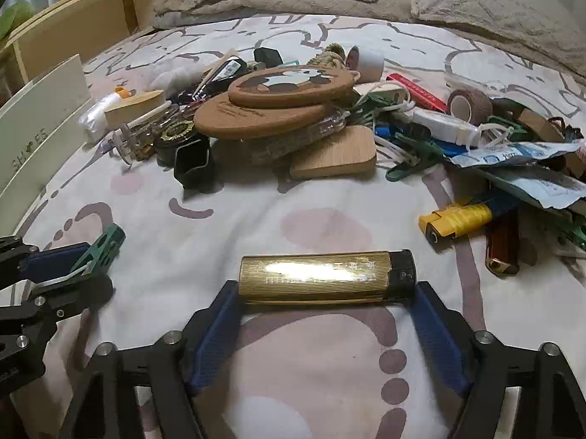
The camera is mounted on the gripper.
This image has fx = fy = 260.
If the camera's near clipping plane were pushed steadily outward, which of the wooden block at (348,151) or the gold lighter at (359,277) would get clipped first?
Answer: the gold lighter
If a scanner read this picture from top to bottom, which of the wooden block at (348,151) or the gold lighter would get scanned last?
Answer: the gold lighter
